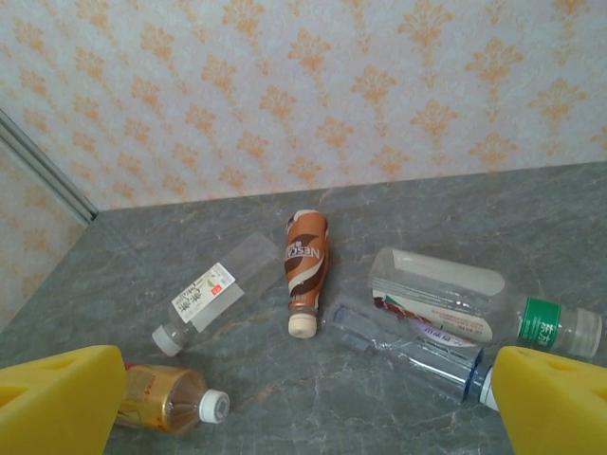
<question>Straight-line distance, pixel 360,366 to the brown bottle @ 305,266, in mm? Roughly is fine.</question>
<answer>130 millimeters</answer>
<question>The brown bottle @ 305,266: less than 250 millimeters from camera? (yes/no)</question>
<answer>No</answer>
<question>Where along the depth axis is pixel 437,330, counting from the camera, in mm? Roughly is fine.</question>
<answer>345 millimeters</answer>
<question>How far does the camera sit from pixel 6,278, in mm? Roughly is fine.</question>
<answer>724 millimeters</answer>
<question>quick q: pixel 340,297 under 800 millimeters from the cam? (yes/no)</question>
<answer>Yes</answer>
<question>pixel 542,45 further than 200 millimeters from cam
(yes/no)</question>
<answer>Yes</answer>
